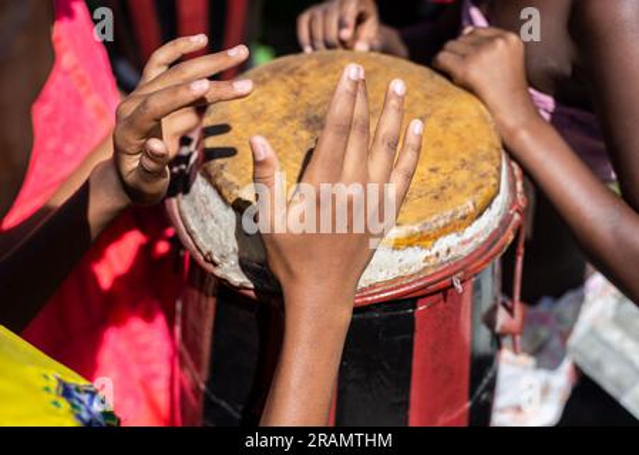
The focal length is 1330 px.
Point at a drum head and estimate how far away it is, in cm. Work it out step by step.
Position in the image: (293, 137)
Edge pixels: (202, 168), (501, 157)
Size in the image = √((501 − 202)² + (168 − 157)²) = 299 px
Real size ≈ 28.0 cm
Distance = focal length × real size ÷ size in the image = 1330 × 28.0 ÷ 299 = 124.5 cm
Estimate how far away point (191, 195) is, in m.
1.273
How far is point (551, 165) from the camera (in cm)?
130.0
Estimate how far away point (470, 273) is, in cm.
123.3
